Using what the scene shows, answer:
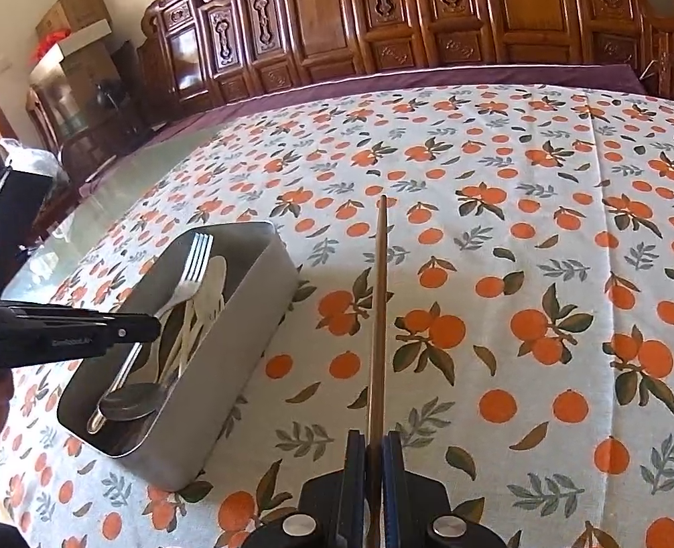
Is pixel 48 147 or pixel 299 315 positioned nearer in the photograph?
pixel 299 315

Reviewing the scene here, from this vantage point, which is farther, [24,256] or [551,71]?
[24,256]

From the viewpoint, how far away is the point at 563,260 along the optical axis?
273mm

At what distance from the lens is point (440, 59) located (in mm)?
1176

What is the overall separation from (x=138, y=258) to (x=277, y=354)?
0.313 metres

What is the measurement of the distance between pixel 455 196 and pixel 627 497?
292 mm

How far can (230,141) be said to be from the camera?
0.737m

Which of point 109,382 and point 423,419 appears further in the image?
point 109,382

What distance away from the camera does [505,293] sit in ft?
0.866

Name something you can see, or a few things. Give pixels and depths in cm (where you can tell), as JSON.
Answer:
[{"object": "fork", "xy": [185, 281], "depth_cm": 35.6}, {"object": "brown chopstick", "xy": [377, 307]}, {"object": "tray", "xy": [248, 334], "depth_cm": 27.9}]

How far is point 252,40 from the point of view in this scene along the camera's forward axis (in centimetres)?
144.9

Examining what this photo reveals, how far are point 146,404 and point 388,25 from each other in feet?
4.410

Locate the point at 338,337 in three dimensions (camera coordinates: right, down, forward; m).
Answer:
(0.001, 0.044, 0.283)

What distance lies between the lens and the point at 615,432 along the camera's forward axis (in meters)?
0.169

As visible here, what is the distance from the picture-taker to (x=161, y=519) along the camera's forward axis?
21.3cm

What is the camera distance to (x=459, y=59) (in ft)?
3.753

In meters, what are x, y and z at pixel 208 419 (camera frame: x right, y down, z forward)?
(-0.083, 0.089, 0.240)

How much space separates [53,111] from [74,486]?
6.813ft
